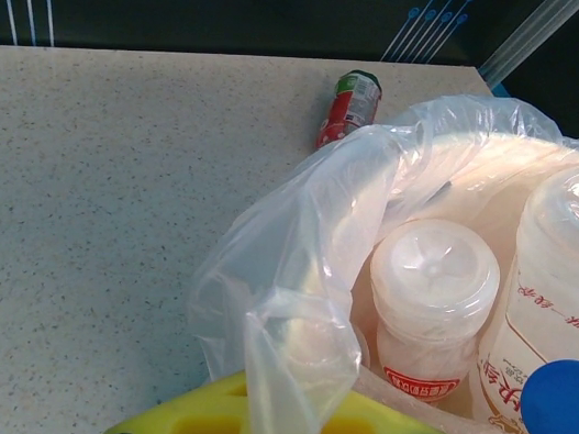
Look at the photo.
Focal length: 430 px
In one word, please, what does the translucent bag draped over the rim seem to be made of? Plastic
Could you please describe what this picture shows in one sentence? A lined bin holding pale bottles with red print stands on a speckled surface, with a small red and green container behind it and part of a yellow gripper at the bottom edge.
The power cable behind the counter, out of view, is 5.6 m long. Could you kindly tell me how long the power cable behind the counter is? The power cable is 5.6 m long.
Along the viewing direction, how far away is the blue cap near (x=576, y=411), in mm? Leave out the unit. 126
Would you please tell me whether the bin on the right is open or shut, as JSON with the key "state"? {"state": "open"}
